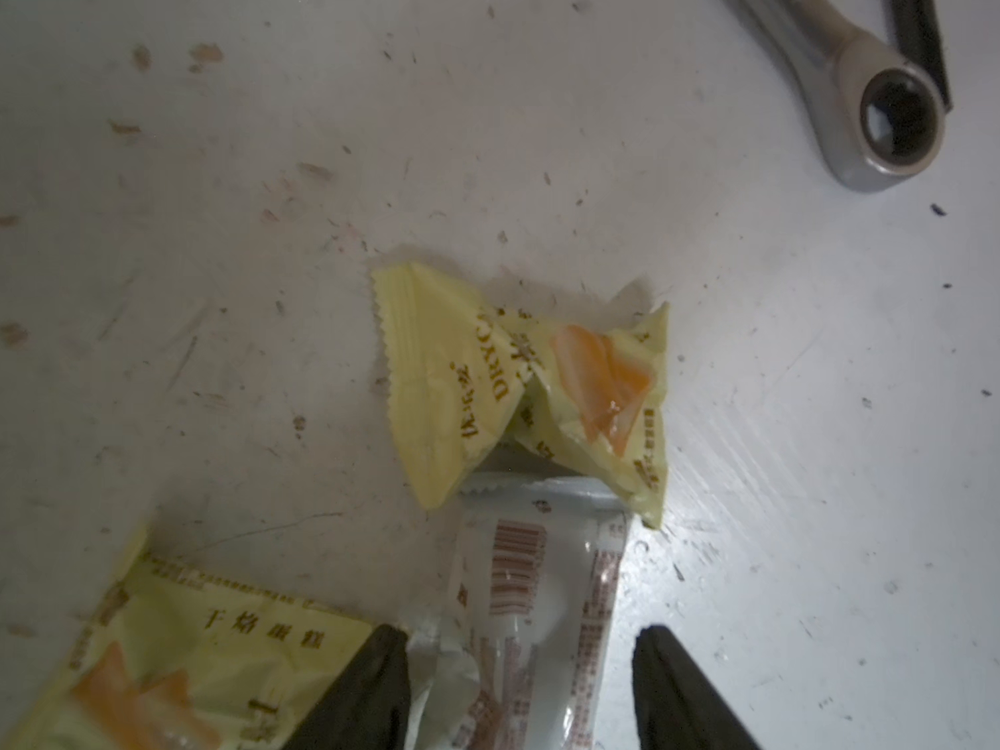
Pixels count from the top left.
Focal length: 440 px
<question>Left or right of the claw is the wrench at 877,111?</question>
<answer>right</answer>
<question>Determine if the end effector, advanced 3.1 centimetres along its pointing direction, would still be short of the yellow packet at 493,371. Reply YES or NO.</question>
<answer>NO</answer>
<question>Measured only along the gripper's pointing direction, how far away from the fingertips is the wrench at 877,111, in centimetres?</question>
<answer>8.3 centimetres</answer>
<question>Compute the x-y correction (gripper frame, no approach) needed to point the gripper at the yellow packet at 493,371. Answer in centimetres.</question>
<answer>0.6 centimetres to the left; 5.2 centimetres up</answer>
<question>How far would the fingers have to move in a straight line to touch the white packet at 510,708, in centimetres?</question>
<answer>2.0 centimetres</answer>
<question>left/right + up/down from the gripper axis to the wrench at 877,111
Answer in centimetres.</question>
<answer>10.0 centimetres to the right; 9.9 centimetres up</answer>
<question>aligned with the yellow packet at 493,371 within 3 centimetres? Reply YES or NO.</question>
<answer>NO</answer>
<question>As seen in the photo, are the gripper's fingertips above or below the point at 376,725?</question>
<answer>above</answer>
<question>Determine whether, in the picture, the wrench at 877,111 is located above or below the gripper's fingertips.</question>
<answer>above</answer>
